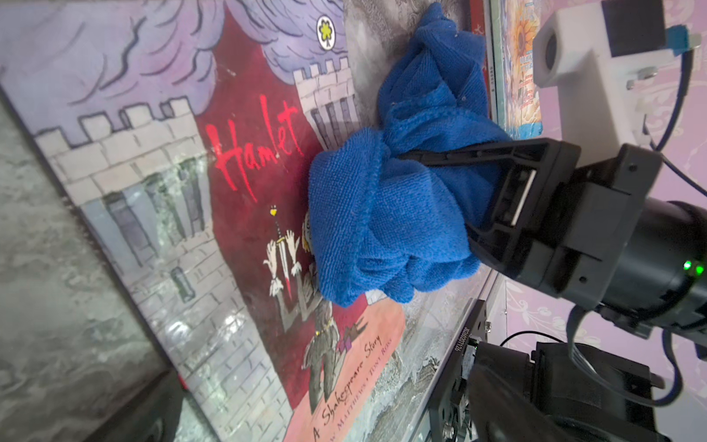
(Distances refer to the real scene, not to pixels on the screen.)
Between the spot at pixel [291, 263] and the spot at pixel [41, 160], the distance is 9 cm.
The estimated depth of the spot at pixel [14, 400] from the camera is 6 cm.
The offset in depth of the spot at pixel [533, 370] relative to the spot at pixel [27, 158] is 26 cm.
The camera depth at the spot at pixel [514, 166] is 16 cm.
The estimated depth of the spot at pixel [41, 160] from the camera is 6 cm.
